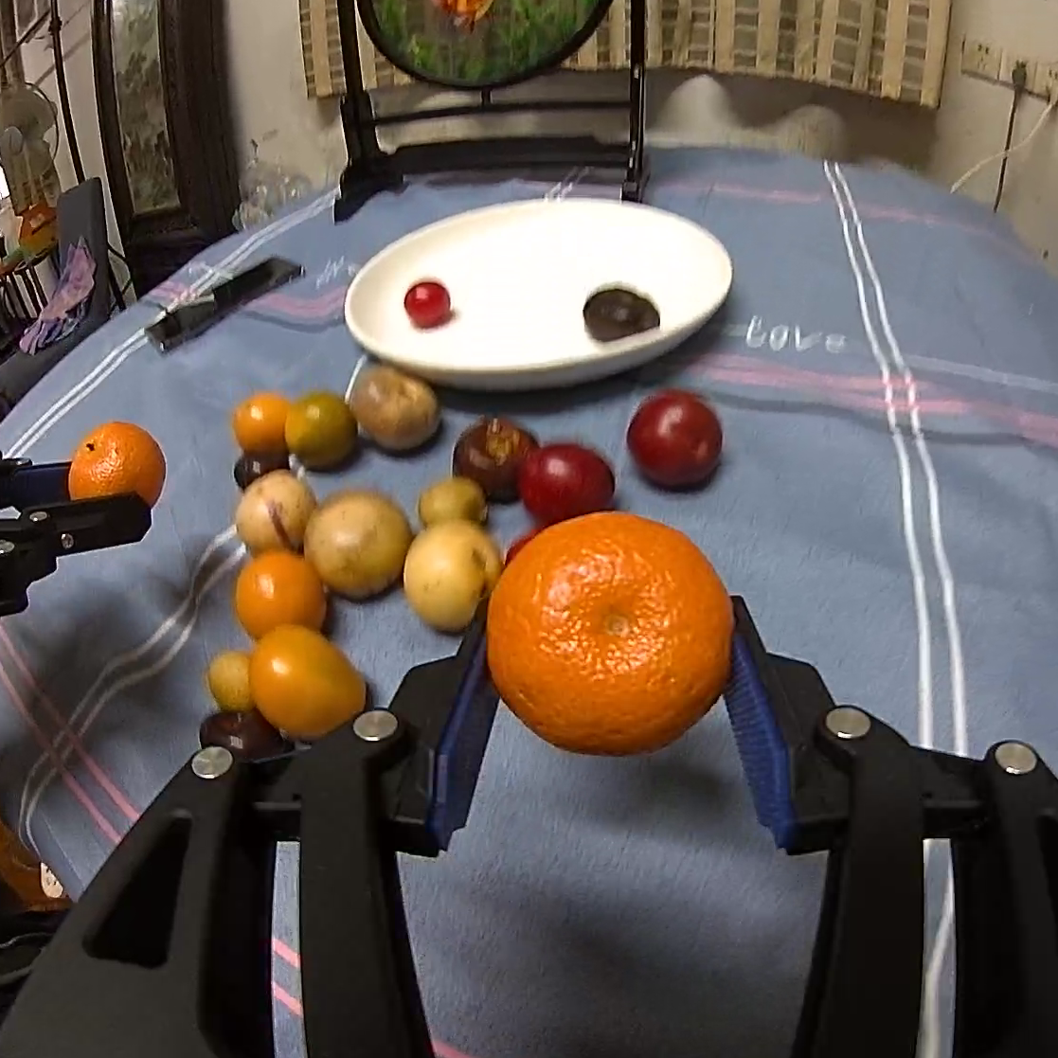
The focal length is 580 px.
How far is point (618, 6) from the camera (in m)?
0.83
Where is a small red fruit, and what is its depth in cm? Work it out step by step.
Location: (672, 431)
Endpoints: (674, 390), (674, 487)
Size in pixels = 487 − 390 = 97 px
True size ≈ 4.1 cm
Depth = focal length × true size ÷ size in pixels = 580 × 4.1 ÷ 97 = 24.5 cm
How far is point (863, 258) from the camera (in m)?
0.42
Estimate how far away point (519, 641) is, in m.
0.09
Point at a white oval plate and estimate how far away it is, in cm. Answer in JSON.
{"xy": [519, 268], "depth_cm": 41.7}
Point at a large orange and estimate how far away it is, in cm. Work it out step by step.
Location: (609, 623)
Endpoints: (487, 633), (731, 633)
Size in pixels = 731 − 487 = 244 px
True size ≈ 4.2 cm
Depth = focal length × true size ÷ size in pixels = 580 × 4.2 ÷ 244 = 10.0 cm
